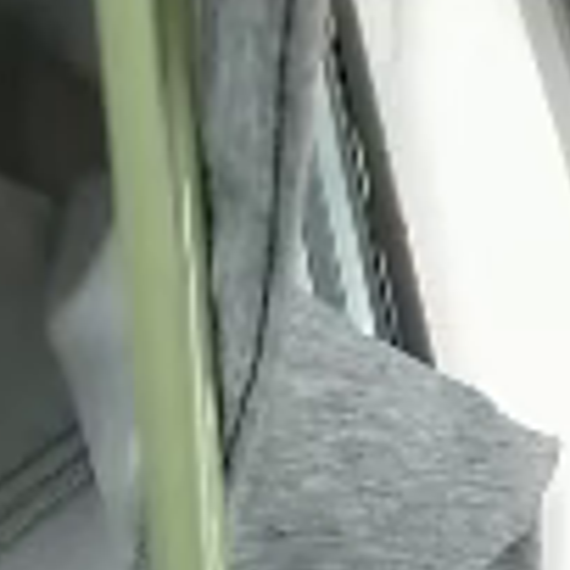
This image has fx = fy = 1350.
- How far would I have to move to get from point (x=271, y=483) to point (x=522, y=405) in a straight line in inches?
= 4
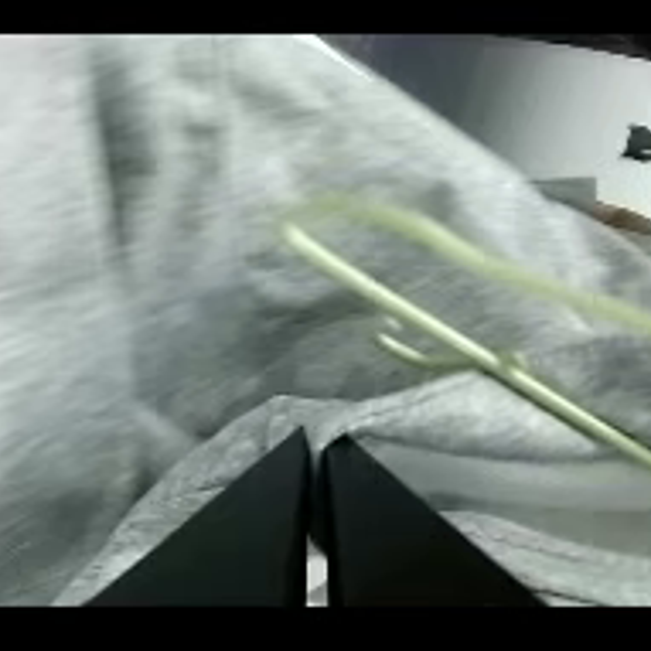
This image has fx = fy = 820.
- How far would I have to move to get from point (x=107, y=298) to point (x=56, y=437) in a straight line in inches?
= 2
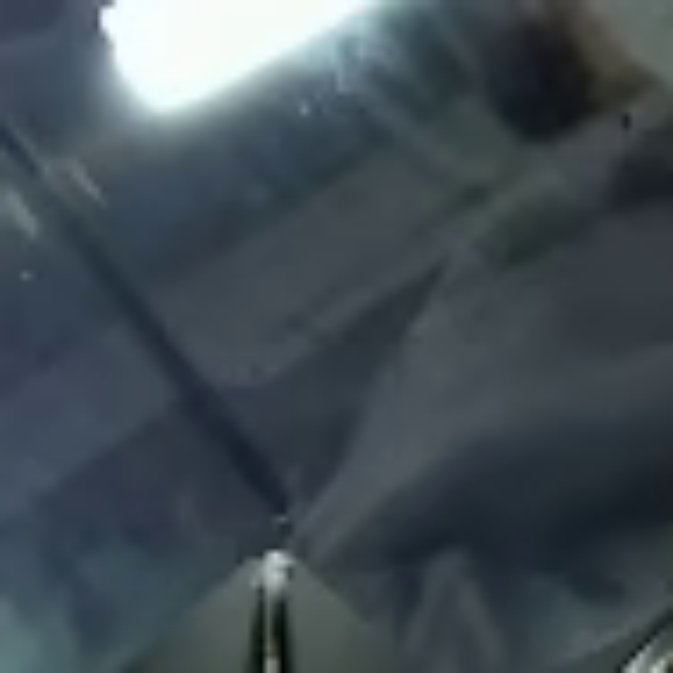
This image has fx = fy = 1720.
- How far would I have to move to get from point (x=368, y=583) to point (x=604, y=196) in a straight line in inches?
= 12
